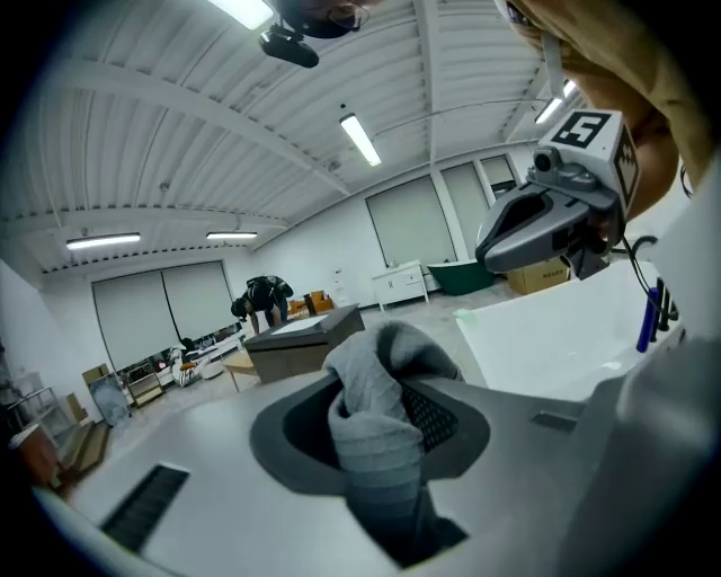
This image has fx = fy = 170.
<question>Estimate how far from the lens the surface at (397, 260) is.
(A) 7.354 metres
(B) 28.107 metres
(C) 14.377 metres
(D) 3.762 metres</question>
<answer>D</answer>
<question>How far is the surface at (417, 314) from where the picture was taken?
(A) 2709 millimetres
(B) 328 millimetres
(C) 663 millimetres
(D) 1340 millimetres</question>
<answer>A</answer>
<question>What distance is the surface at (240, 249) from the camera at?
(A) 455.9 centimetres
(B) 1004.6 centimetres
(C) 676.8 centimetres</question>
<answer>A</answer>
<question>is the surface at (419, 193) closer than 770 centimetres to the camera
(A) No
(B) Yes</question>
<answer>B</answer>
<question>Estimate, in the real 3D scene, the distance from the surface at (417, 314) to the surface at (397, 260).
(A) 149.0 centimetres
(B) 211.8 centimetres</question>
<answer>A</answer>
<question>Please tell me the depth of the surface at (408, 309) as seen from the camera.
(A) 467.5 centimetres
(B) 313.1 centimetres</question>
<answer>B</answer>
